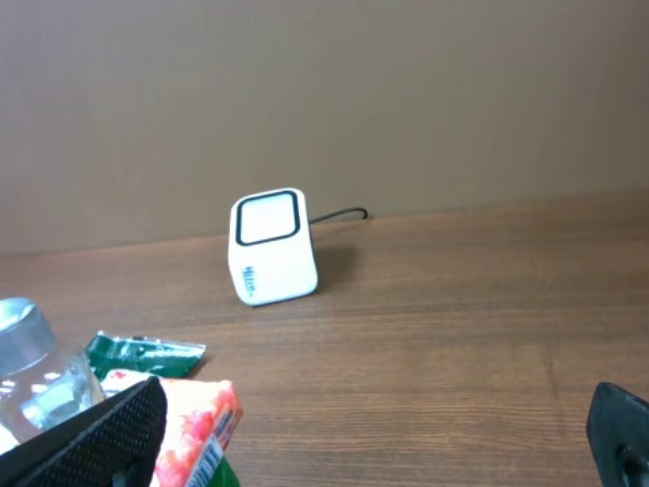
Question: How far above or below the gripper's pointing line is the white barcode label at pixel (x=211, y=457) in the wrist camera image in cm?
Answer: 9.6 centimeters down

Question: Is the bottle right of the gripper or left of it?
Answer: Left

Question: camera to the bottle distance pls
Report lengths in cm.
Answer: 20.8 centimeters

Question: Horizontal alignment with the white barcode label at pixel (x=211, y=457) requires moving which way, left or right?
Answer: Left

Question: How far forward until the jaws are level with the white barcode label at pixel (x=211, y=457) in cm?
Answer: 6.4 centimeters

